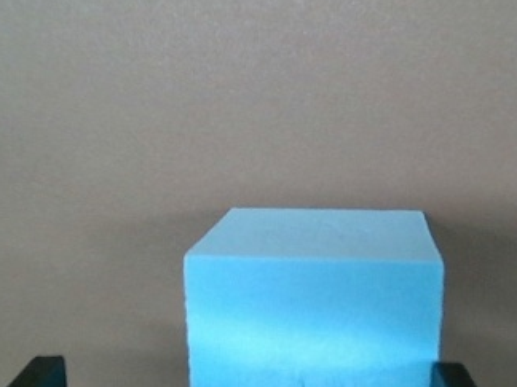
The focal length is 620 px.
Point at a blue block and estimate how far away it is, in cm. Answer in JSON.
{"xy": [316, 304], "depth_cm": 14.2}
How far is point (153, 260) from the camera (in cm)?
20.7
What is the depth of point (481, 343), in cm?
19.8
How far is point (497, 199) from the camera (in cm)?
19.3
